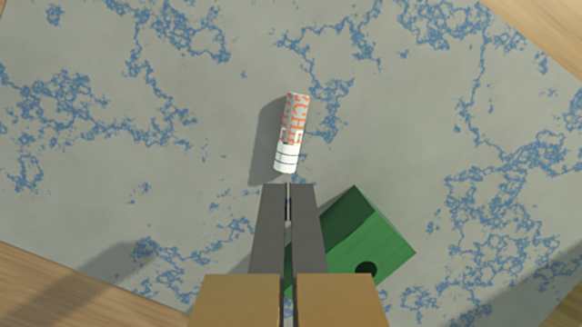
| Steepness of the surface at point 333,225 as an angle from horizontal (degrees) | 90 deg |
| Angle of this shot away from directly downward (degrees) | 17 deg |
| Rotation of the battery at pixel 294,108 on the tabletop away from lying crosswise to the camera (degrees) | 79 deg |
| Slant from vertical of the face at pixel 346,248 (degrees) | 90 deg |
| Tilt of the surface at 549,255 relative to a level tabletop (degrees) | 0 deg |
